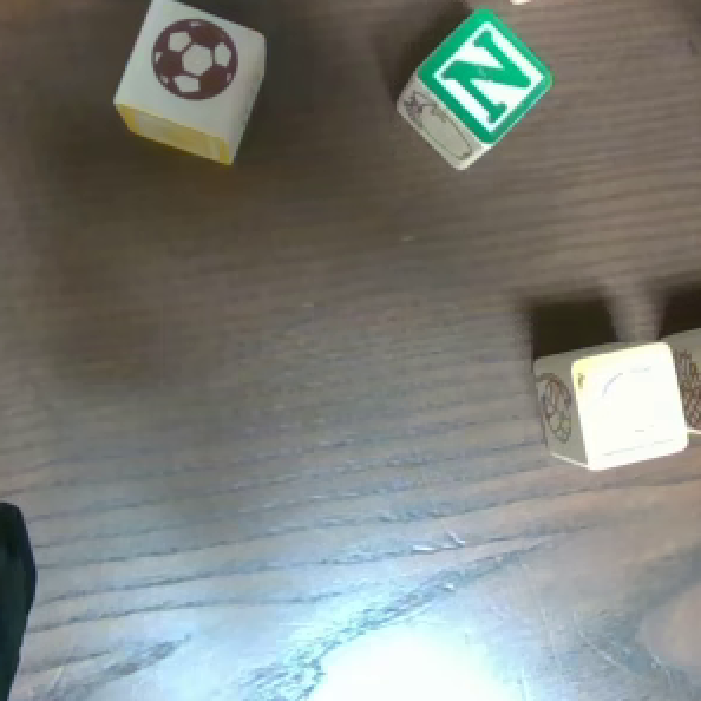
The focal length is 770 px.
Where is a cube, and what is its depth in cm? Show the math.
Location: (192, 79)
Opposite edges: (169, 145), (213, 16)
Size in pixels = √((213 - 169)² + (145 - 16)²) = 136 px
Real size ≈ 3.6 cm
Distance from the camera = focal length × real size / size in pixels = 770 × 3.6 / 136 = 20.4 cm
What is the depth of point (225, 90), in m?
0.19
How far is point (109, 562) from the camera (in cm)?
20.8
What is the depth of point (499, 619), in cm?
22.5
